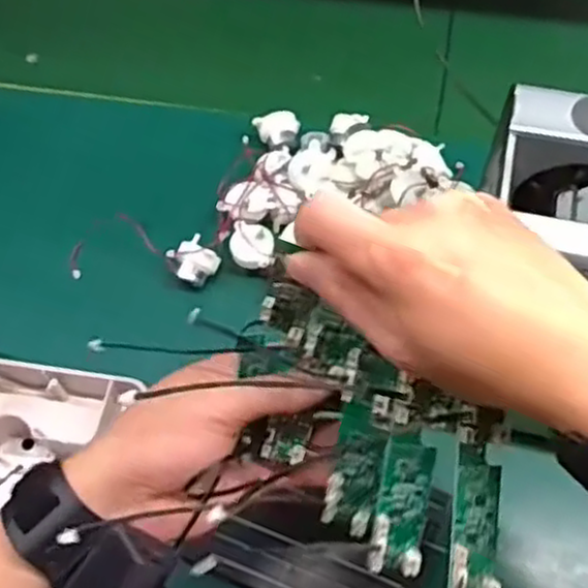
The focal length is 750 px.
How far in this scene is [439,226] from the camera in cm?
27.6

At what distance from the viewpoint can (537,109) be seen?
45.7 centimetres

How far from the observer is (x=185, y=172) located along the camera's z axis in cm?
72.6

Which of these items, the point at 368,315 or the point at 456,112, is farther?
the point at 456,112

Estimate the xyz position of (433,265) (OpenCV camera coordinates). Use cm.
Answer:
(5.1, -1.0, 26.9)

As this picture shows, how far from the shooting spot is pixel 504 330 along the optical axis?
27.0cm

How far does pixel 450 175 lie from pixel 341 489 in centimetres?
30.6

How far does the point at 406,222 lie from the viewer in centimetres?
27.9

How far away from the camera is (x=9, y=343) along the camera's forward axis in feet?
2.341

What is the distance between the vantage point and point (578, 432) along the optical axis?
271 millimetres

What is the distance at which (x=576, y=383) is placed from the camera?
10.49 inches

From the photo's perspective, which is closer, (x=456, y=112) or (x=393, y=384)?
(x=393, y=384)

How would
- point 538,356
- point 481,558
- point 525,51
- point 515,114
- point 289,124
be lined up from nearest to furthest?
point 538,356 < point 481,558 < point 515,114 < point 289,124 < point 525,51

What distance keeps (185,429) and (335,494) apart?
3.11 inches

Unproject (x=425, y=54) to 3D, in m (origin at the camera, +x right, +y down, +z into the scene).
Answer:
(0.124, -0.226, 0.703)

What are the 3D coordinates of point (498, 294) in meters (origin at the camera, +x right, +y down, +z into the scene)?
(0.074, 0.000, 0.270)

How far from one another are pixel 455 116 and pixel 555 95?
20.7cm

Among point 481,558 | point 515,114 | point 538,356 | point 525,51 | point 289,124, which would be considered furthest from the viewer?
point 525,51

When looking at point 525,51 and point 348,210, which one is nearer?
point 348,210

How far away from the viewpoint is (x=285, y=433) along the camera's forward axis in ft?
1.269

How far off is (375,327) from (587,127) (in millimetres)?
241

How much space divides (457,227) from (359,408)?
0.109m

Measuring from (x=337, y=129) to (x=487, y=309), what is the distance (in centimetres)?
37.3
